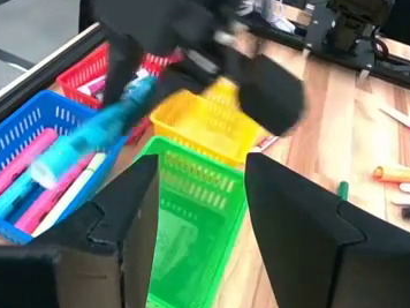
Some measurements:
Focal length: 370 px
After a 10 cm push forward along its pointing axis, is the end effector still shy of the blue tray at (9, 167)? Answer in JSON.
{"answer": true}
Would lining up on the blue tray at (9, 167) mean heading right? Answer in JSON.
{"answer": false}
